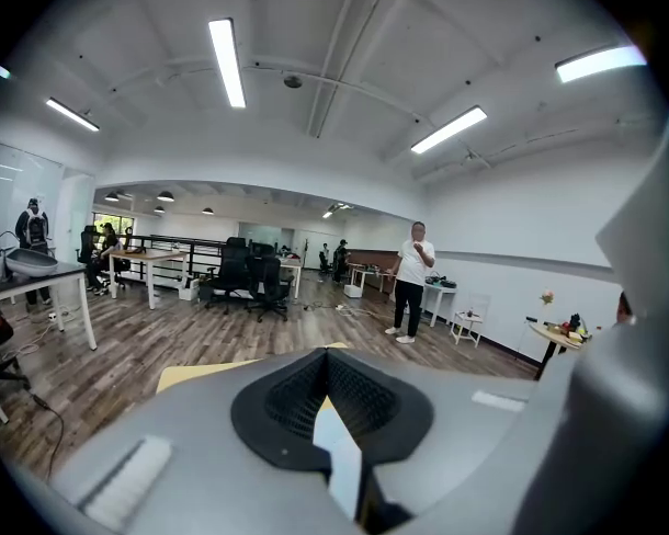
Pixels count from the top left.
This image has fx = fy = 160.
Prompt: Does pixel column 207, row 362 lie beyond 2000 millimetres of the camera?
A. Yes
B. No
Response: B. No

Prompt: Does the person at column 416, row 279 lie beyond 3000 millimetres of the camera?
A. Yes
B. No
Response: B. No

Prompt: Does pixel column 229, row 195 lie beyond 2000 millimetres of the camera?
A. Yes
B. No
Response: A. Yes

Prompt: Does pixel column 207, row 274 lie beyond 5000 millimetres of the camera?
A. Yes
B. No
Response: B. No

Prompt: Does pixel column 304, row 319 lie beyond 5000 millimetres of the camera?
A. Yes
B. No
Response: B. No

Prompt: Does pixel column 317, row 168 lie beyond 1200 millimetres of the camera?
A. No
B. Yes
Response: B. Yes

